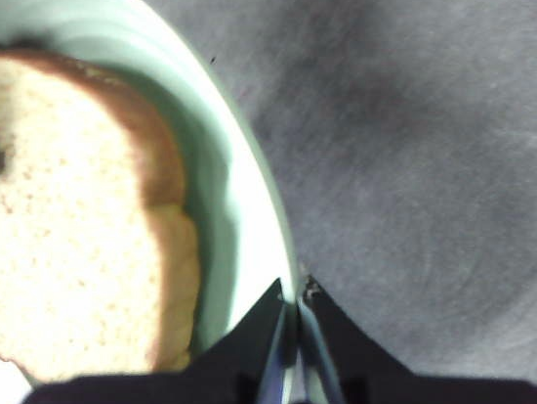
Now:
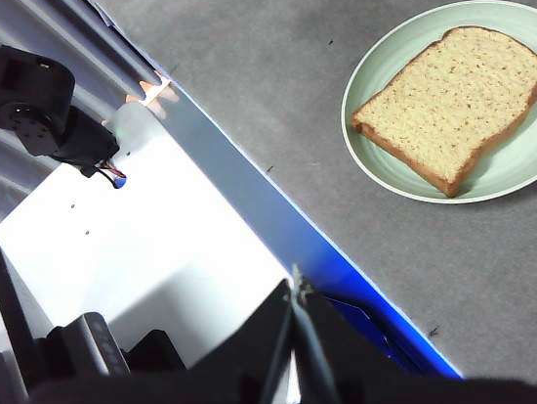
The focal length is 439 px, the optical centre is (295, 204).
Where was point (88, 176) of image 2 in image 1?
out of view
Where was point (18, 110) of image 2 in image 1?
out of view
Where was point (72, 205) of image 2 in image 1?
out of view
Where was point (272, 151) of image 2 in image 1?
hidden
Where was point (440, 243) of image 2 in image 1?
hidden
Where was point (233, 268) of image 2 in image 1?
out of view
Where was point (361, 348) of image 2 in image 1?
on the gripper
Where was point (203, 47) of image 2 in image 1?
hidden
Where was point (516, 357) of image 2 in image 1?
out of view
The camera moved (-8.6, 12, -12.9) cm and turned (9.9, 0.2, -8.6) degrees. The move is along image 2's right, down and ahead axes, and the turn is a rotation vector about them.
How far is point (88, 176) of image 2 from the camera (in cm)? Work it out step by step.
In image 1: out of view, so can't triangulate
Depth ≈ 52.3 cm
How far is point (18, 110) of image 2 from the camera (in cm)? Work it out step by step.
In image 1: out of view, so can't triangulate
Depth ≈ 38.8 cm
